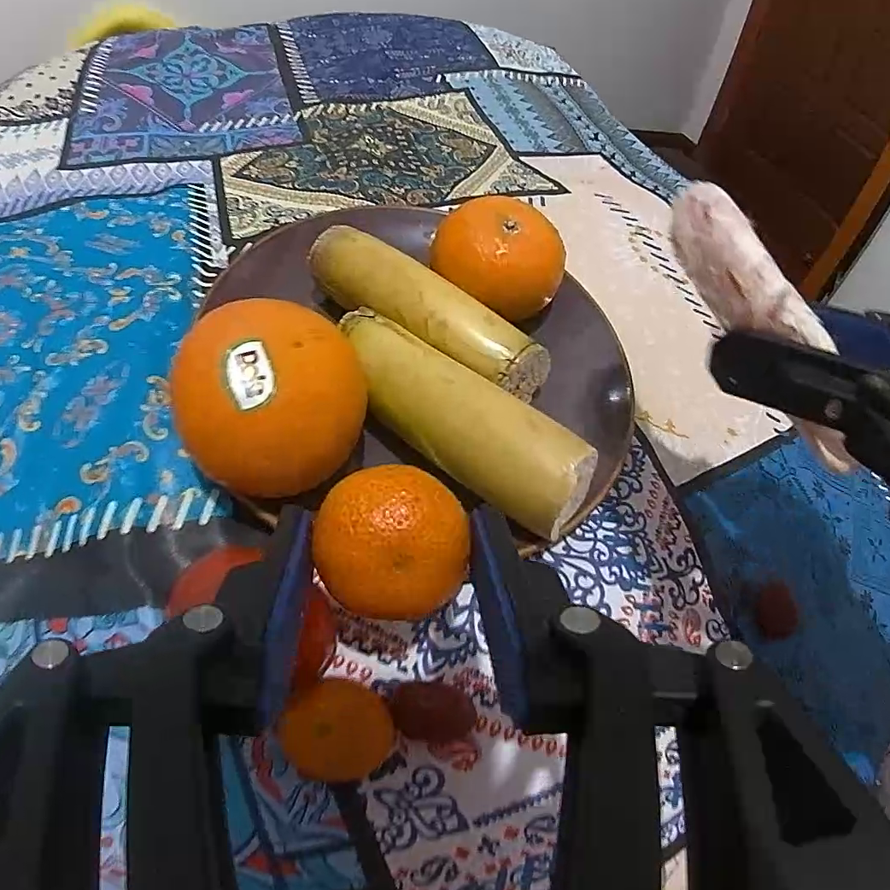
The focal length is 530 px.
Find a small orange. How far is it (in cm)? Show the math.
Location: (500, 250)
Endpoints: (448, 215), (557, 288)
Apparent size = √((557 - 448)² + (288 - 215)²) = 131 px
Real size ≈ 6.0 cm
Depth = focal length · real size / apparent size = 530 · 6.0 / 131 = 24.3 cm
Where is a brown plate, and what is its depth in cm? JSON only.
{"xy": [589, 393], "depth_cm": 22.6}
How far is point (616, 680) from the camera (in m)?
0.061
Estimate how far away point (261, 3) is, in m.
0.968
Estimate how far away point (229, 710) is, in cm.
6.2
